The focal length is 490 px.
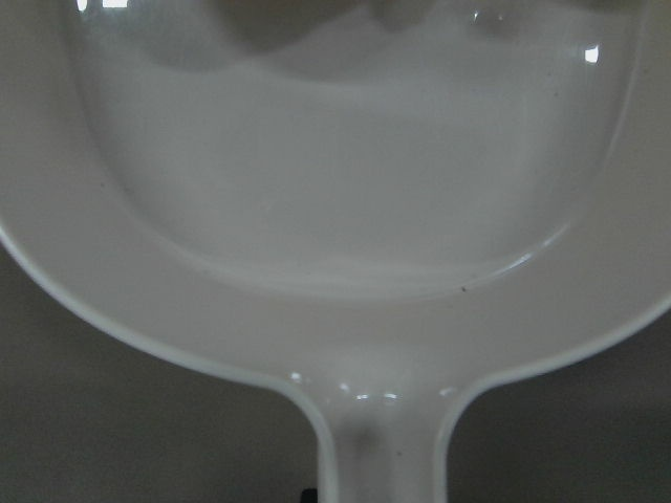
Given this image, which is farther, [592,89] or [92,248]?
[592,89]

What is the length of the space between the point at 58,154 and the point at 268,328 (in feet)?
0.278

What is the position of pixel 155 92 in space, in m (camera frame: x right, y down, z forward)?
(-0.062, -0.056, 0.168)

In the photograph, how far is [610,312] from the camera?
0.127 meters

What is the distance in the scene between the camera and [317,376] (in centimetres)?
12.7

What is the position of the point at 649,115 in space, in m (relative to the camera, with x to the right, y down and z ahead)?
(0.106, -0.047, 0.165)

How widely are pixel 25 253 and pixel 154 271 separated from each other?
0.038 m

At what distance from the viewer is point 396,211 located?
0.174 metres

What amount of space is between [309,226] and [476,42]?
8.7cm

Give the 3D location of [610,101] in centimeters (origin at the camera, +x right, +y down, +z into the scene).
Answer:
(9.8, -5.5, 17.4)

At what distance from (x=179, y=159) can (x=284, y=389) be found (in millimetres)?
92

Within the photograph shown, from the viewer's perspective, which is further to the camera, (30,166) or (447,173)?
(447,173)

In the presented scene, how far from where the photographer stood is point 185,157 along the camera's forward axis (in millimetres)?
169

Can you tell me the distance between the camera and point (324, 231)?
0.173m

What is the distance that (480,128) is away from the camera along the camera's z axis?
0.572 feet

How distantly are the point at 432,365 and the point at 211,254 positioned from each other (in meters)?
0.084

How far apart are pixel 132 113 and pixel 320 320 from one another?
9.6 centimetres

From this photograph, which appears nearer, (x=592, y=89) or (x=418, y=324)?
(x=418, y=324)

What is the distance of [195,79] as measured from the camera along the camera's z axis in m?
0.168

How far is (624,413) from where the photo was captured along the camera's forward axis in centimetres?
20.1

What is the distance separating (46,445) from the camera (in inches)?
7.17
